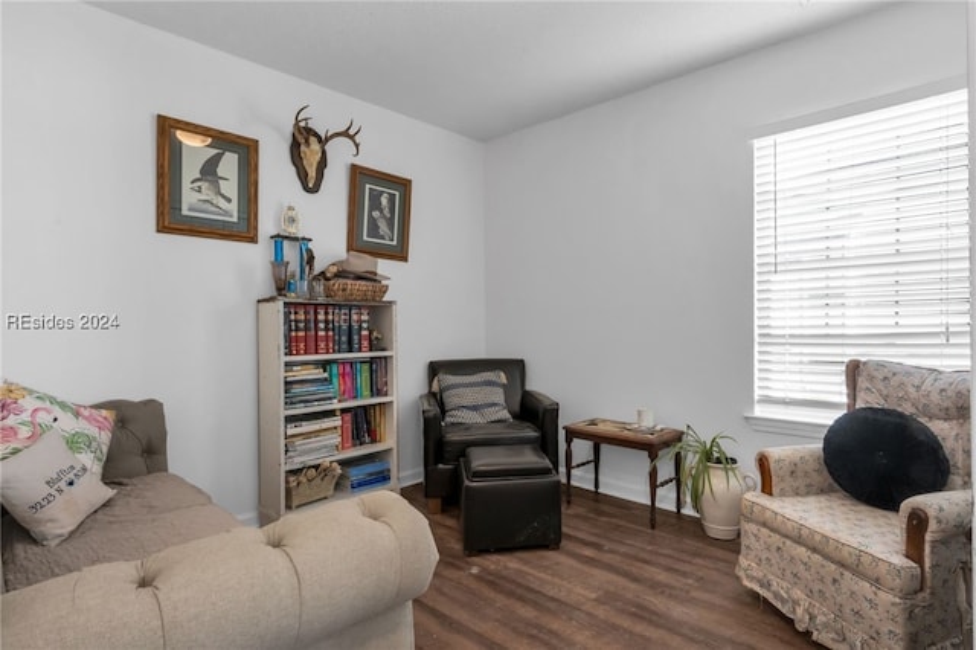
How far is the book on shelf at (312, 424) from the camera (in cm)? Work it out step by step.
Edges: (284, 427), (340, 418)
Real size ≈ 34.0 cm
Apparent size = √((340 - 284)² + (427 - 418)²) = 57 px
Focal length ≈ 520 px
Distance from the camera = focal length × real size / apparent size = 520 × 34.0 / 57 = 310.2 cm
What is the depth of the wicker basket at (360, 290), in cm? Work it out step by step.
Edges: (323, 289), (388, 291)
Real size ≈ 39.7 cm
Apparent size = √((388 - 323)² + (291 - 289)²) = 65 px
Distance from the camera = focal length × real size / apparent size = 520 × 39.7 / 65 = 317.6 cm
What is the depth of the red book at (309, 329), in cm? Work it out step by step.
Edges: (309, 304), (309, 354)
Real size ≈ 29.7 cm
Apparent size = 354 - 304 = 50 px
Distance from the camera = focal length × real size / apparent size = 520 × 29.7 / 50 = 308.9 cm
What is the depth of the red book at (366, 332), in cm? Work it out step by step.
Edges: (366, 307), (366, 351)
Real size ≈ 28.5 cm
Apparent size = 351 - 307 = 44 px
Distance from the camera = focal length × real size / apparent size = 520 × 28.5 / 44 = 336.8 cm
